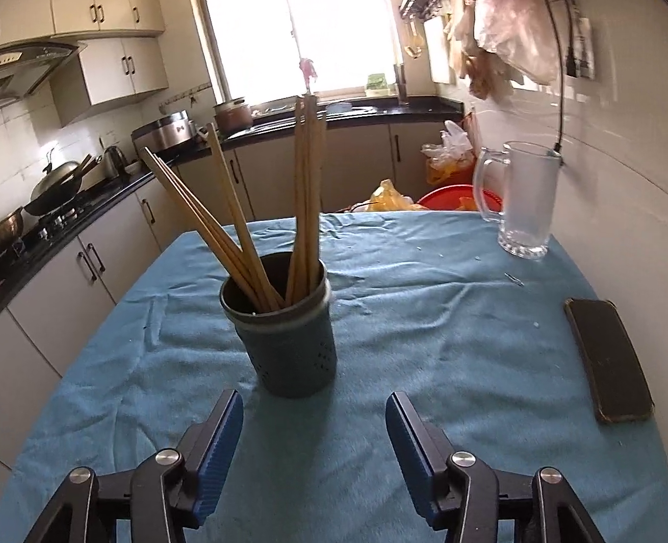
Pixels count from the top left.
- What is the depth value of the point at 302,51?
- 1620 mm
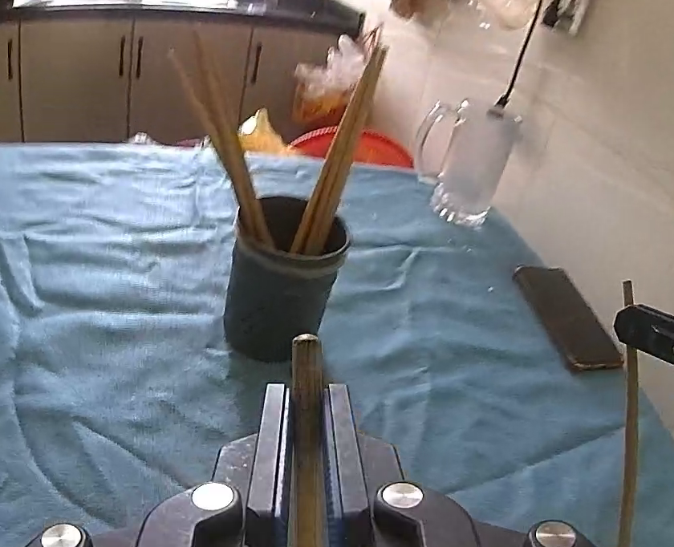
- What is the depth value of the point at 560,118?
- 702 mm
